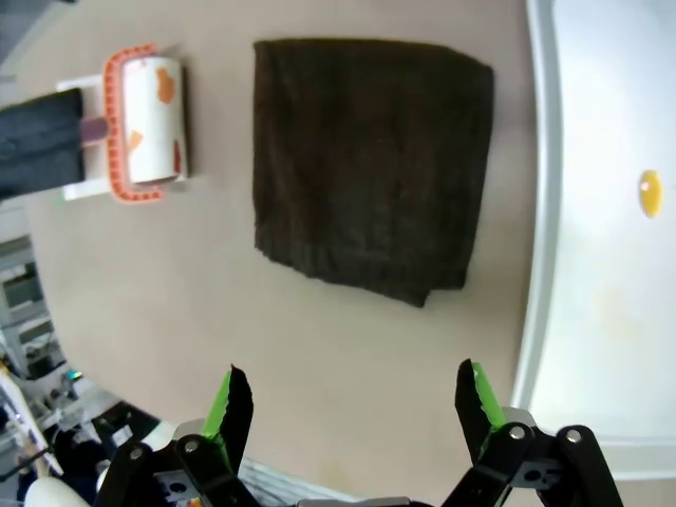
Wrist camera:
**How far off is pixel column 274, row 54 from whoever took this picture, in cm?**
25.4 cm

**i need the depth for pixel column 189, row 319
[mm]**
383 mm

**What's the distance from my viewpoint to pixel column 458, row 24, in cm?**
20.3 cm

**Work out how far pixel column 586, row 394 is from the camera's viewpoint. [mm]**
224 mm

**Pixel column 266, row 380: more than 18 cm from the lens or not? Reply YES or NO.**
YES

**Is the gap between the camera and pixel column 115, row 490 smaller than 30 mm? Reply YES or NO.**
NO

